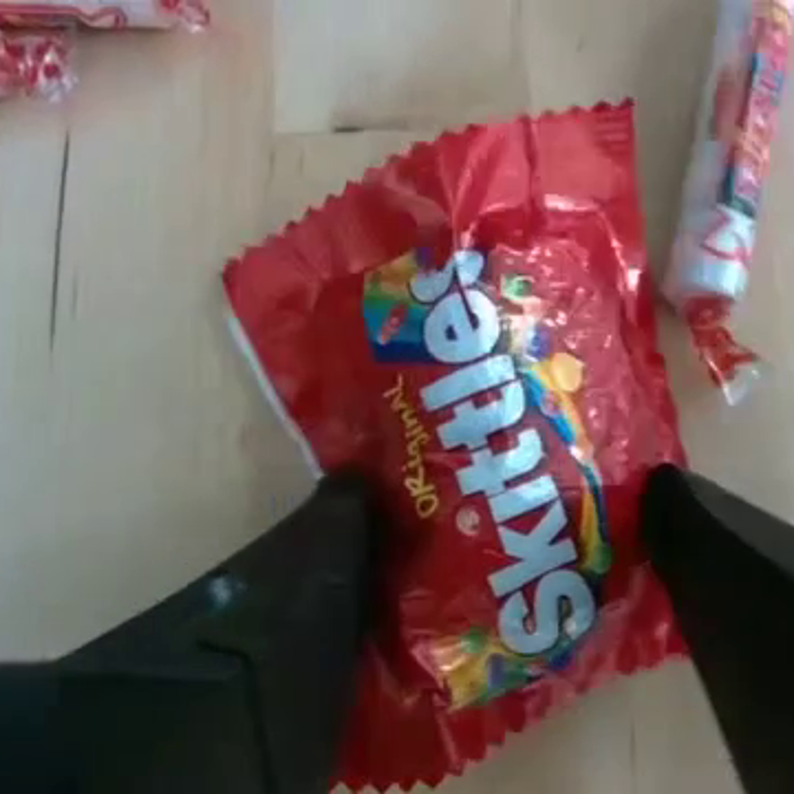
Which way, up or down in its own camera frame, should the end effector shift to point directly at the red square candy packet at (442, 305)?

up

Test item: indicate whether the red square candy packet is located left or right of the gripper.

left

